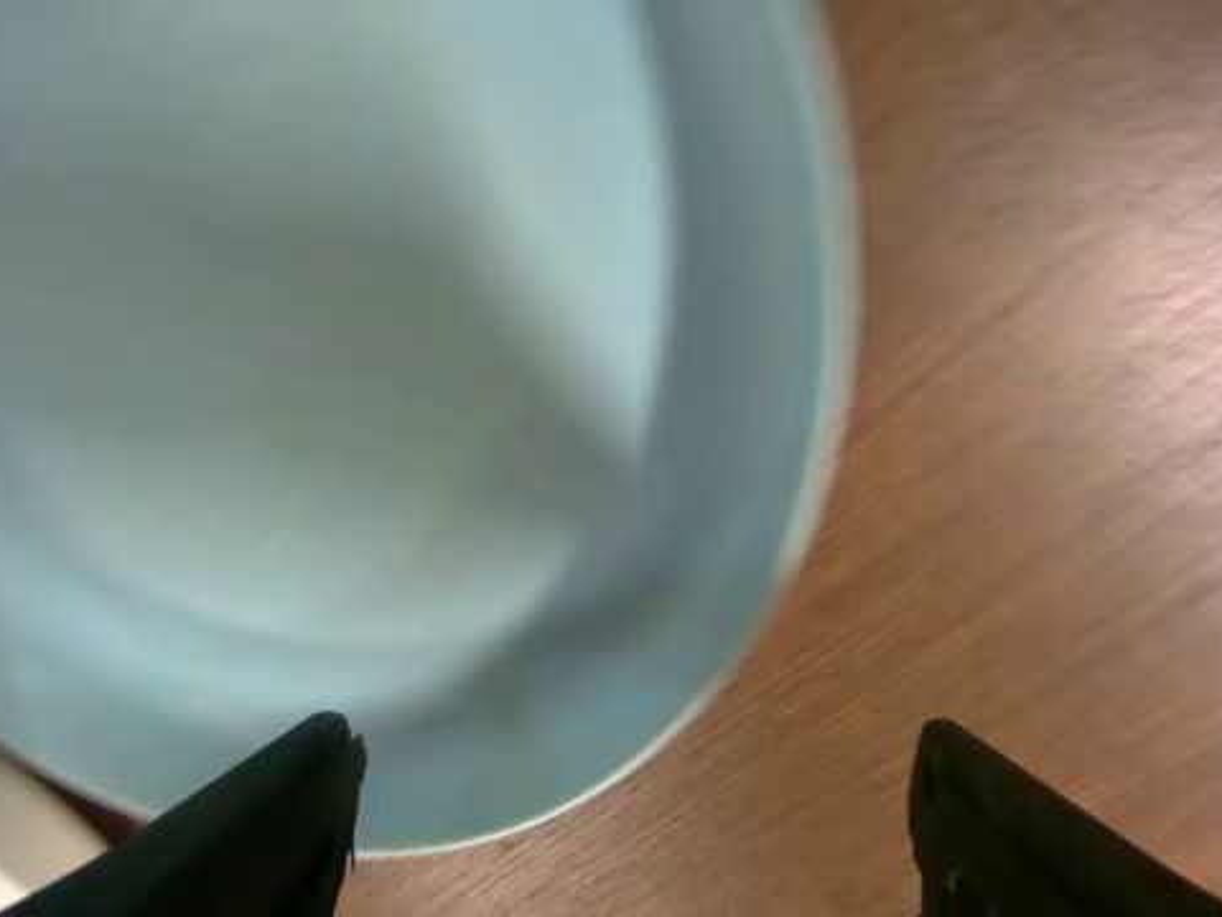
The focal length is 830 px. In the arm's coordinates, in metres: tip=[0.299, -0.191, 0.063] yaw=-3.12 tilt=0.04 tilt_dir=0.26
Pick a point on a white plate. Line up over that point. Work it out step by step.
White plate: pixel (339, 291)
Where the gripper would land: (644, 493)
Offset right in the image ≈ -0.054 m
Offset up in the image ≈ 0.036 m
Image right, in the arm's axes = (cos(yaw), sin(yaw)) = (cos(-3.12), sin(-3.12)) = (-1.000, -0.022)
Image up, in the arm's axes = (-sin(yaw), cos(yaw)) = (0.022, -1.000)
Move = offset right · image right + offset up · image up = -0.054 · (-1.000, -0.022) + 0.036 · (0.022, -1.000) = (0.055, -0.035) m
Goal = tip + move = (0.299, -0.191) + (0.055, -0.035) = (0.354, -0.226) m
Distance to move = √(0.055² + (-0.035)²) = 0.065 m
Lined up to begin with (within 0.02 m)? 0.065 ≥ 0.02, so no
